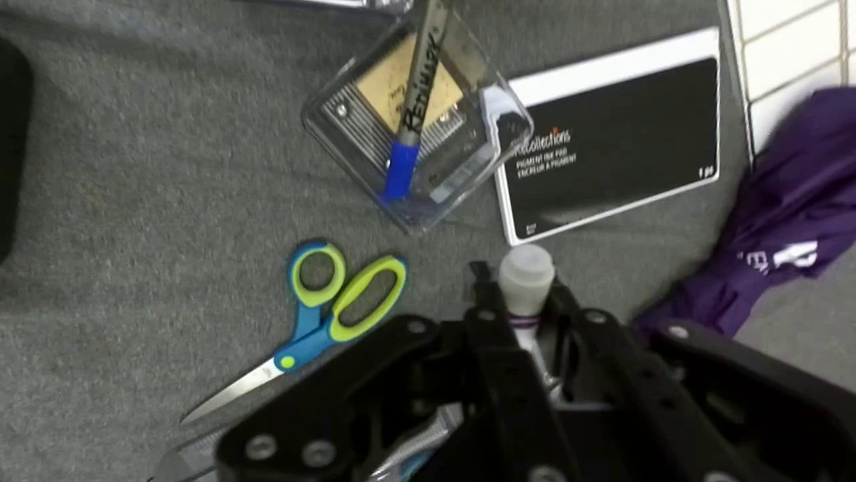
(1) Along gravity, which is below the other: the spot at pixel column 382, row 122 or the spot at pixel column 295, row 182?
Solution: the spot at pixel column 295, row 182
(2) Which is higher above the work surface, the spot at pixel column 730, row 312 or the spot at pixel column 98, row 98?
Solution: the spot at pixel column 730, row 312
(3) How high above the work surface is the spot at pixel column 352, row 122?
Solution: 0.036 m
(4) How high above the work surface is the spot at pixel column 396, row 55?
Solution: 0.036 m
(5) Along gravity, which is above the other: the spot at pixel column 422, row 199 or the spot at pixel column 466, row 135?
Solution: the spot at pixel column 422, row 199
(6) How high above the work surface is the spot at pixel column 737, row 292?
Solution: 0.027 m
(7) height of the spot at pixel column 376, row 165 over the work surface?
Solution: 0.032 m
